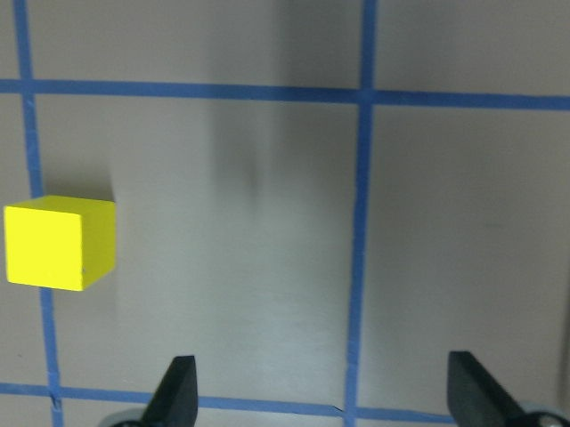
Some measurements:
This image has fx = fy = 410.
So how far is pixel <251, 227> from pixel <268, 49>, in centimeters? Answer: About 12.5 centimeters.
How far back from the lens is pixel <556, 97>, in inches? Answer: About 10.8 inches.
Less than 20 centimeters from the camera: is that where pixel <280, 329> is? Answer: No.
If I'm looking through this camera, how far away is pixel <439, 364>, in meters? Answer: About 0.312 meters.
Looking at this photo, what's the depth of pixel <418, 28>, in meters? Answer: About 0.275 meters.
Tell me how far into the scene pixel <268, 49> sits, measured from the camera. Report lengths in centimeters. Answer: About 28.2 centimeters.
